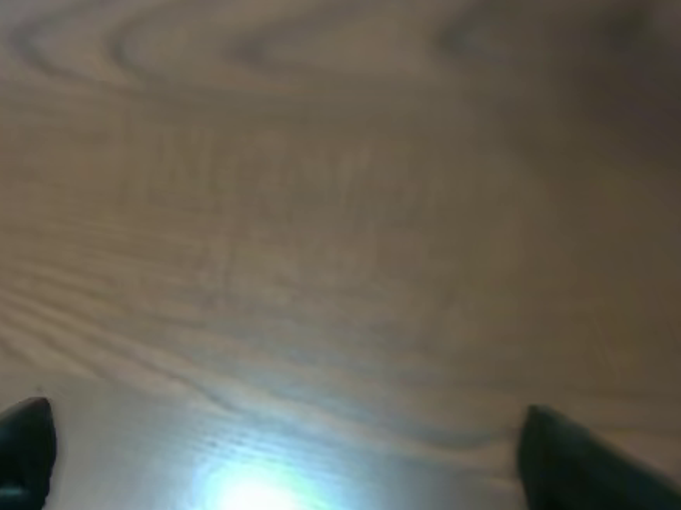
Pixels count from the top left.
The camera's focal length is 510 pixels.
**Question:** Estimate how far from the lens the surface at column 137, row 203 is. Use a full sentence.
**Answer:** The distance from the camera to the surface at column 137, row 203 is 13.7 in.

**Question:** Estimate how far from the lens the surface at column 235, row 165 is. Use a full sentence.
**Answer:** The distance from the camera to the surface at column 235, row 165 is 13.3 in.

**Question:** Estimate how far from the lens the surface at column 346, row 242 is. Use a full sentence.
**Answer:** The distance from the camera to the surface at column 346, row 242 is 12.5 in.

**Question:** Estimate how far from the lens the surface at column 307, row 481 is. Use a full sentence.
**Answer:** The distance from the camera to the surface at column 307, row 481 is 12.1 in.

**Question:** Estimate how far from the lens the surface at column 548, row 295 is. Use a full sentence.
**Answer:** The distance from the camera to the surface at column 548, row 295 is 11.6 in.

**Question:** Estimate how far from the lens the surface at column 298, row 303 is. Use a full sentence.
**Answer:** The distance from the camera to the surface at column 298, row 303 is 12.6 in.

